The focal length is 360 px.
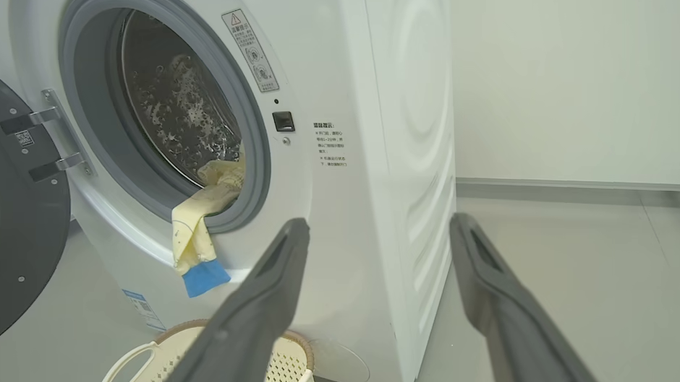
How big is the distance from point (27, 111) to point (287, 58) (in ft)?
1.474

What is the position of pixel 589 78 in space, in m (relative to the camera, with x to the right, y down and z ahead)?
(0.604, -0.274, 0.787)

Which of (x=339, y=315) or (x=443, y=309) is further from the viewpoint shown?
(x=443, y=309)

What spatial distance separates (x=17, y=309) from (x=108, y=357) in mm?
296

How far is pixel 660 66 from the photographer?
0.717 m

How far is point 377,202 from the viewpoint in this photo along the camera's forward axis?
0.389m

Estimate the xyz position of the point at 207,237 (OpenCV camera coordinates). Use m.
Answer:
(-0.194, 0.069, 0.561)

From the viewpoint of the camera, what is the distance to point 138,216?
2.077 ft

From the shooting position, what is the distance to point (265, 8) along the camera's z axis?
1.063 feet

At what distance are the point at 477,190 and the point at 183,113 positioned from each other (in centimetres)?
87.7

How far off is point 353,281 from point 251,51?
0.292 metres

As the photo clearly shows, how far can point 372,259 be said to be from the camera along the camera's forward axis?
1.387 ft

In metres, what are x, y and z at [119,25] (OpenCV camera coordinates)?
(-0.311, -0.235, 0.528)

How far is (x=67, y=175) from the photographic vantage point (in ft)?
2.032

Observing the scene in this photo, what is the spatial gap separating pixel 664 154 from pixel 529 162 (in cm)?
32.6

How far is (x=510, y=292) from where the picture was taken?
0.249 feet

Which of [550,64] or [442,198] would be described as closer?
[442,198]

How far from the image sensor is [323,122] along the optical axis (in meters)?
0.353

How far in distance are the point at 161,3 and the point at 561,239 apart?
0.929 metres

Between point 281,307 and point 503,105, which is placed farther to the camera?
point 503,105

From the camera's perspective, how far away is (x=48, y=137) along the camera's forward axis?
56.9 cm

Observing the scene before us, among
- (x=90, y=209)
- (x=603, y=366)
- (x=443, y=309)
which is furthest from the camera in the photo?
(x=443, y=309)

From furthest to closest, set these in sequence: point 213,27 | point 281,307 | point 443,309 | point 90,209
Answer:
point 443,309, point 90,209, point 213,27, point 281,307
